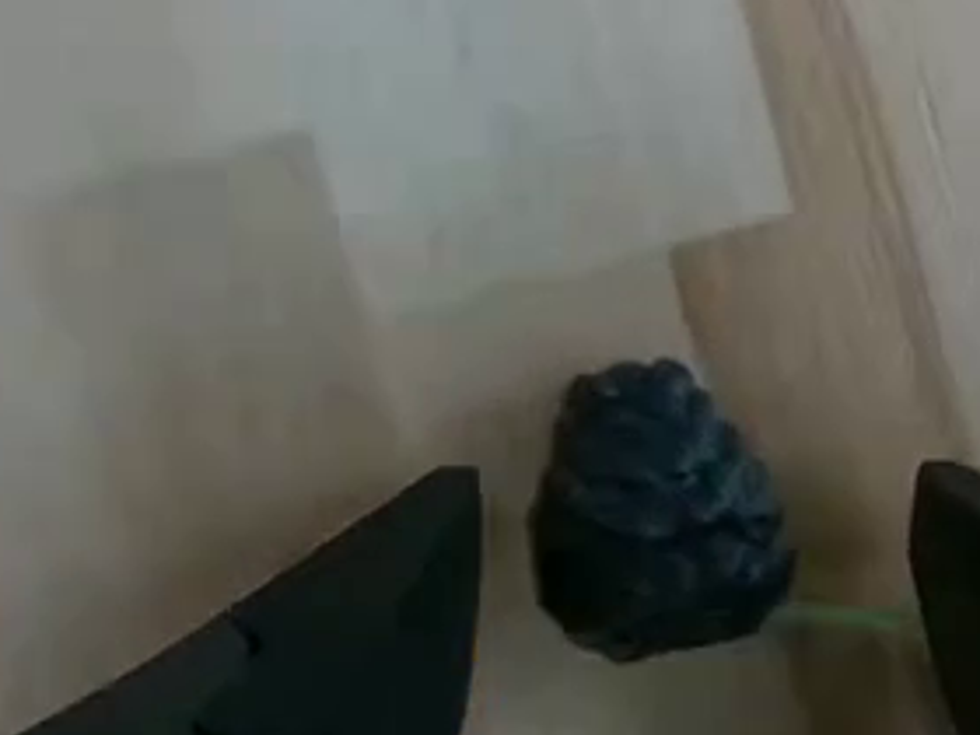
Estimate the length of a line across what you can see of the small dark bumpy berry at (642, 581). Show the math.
Physical size ≈ 2.4 cm
Endpoints: (572, 641), (773, 472)
Size in the image = √((773 − 572)² + (641 − 472)²) = 263 px
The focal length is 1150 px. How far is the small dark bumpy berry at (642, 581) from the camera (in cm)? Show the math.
Distance from the camera = focal length × physical size / size in the image = 1150 × 2.4 / 263 = 10.5 cm
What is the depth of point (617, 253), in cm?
11.2
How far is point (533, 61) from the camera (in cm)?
11.1
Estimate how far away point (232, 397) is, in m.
0.110
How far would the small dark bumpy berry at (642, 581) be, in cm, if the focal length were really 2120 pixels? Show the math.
Distance from the camera = focal length × physical size / size in the image = 2120 × 2.4 / 263 = 19.3 cm
